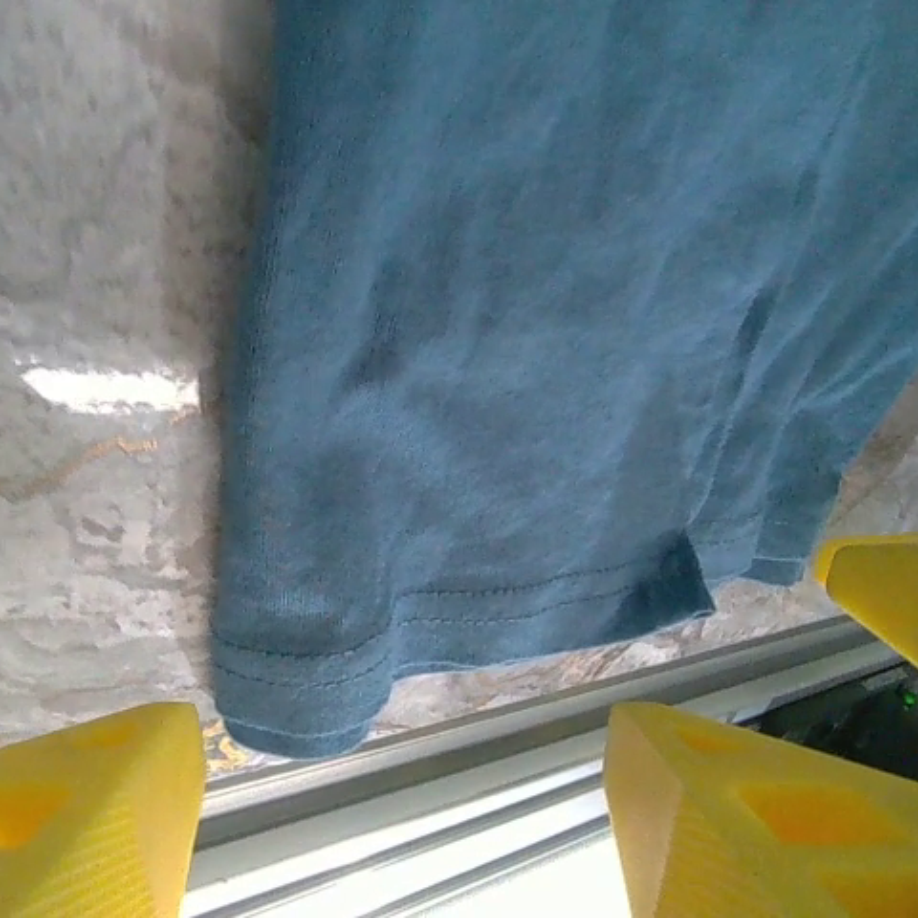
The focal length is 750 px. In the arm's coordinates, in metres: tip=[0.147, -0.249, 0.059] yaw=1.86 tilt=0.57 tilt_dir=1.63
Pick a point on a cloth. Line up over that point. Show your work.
Cloth: at (605, 268)
Going straight down, the gripper lands at: (271, 563)
Offset right in the picture ≈ 0.073 m
Offset up in the picture ≈ 0.035 m
Picture right, in the arm's axes = (cos(yaw), sin(yaw)) = (cos(1.86), sin(1.86)) = (-0.285, 0.958)
Picture up, in the arm's axes = (-sin(yaw), cos(yaw)) = (-0.958, -0.285)
Move = offset right × picture right + offset up × picture up = 0.073 × (-0.285, 0.958) + 0.035 × (-0.958, -0.285) = (-0.054, 0.060) m
Goal = tip + move = (0.147, -0.249) + (-0.054, 0.060) = (0.093, -0.189) m
Distance to move = √((-0.054)² + 0.060²) = 0.081 m
Lined up before moving (within 0.02 m)? 0.081 ≥ 0.02, so no
